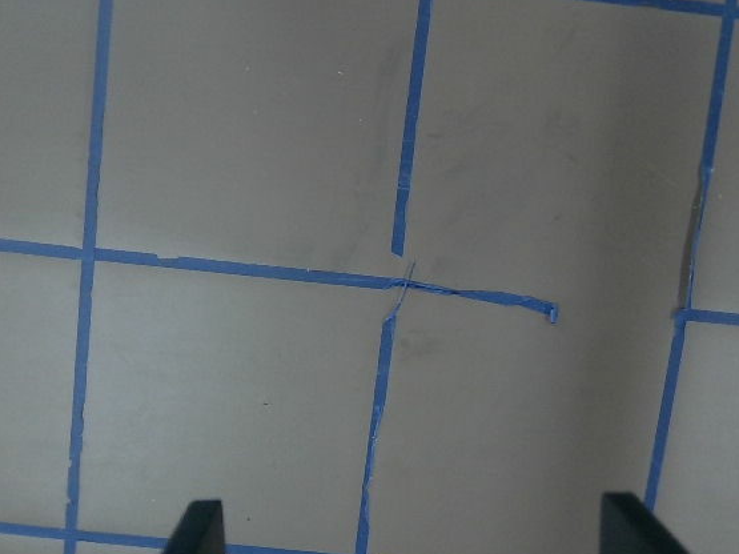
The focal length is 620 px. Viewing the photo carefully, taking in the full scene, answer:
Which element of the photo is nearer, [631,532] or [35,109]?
[631,532]

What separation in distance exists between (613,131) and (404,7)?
189mm

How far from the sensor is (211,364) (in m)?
0.50

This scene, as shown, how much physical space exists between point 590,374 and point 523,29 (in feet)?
0.92

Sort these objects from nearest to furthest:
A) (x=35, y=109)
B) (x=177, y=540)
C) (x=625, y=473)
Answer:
(x=177, y=540) → (x=35, y=109) → (x=625, y=473)

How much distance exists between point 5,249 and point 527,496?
46.9cm

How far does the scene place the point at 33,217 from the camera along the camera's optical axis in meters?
0.48

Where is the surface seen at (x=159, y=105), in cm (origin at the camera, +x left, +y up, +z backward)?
(16.3, 13.3, -47.9)

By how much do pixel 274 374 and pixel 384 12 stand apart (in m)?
0.30

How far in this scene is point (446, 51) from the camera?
481 millimetres

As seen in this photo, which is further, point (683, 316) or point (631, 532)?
point (683, 316)

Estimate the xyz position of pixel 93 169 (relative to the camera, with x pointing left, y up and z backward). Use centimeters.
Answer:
(21.5, 8.4, -48.2)

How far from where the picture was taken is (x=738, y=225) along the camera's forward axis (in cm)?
49.9

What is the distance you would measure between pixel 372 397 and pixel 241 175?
0.21 meters

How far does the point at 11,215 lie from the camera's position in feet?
1.59

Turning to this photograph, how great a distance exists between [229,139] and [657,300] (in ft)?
1.20

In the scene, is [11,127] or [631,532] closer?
[631,532]

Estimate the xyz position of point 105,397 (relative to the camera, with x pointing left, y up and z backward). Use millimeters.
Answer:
(215, -98, -499)

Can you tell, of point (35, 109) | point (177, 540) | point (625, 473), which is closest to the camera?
point (177, 540)

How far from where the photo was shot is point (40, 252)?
0.49 metres

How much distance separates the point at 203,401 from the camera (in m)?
0.50

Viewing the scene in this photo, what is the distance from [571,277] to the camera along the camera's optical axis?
0.50 meters

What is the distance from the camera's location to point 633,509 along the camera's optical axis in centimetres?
13.4
